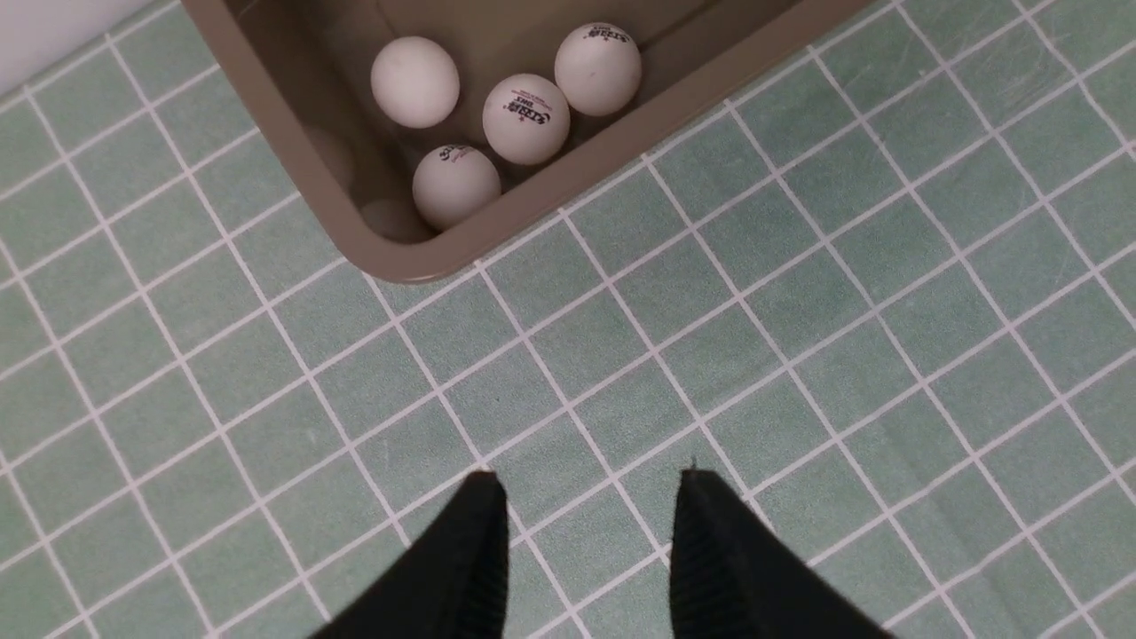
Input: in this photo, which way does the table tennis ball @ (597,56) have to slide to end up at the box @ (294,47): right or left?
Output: left
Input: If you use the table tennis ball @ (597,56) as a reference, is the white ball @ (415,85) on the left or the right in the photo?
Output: left
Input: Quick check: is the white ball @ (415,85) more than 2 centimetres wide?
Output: yes
